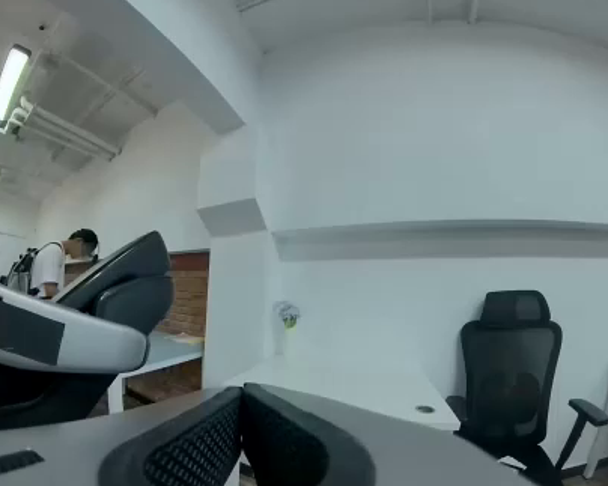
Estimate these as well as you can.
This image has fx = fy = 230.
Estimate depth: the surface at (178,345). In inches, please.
47.0 inches
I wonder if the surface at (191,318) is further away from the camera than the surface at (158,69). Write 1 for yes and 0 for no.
1
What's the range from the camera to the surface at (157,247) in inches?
5.7 inches
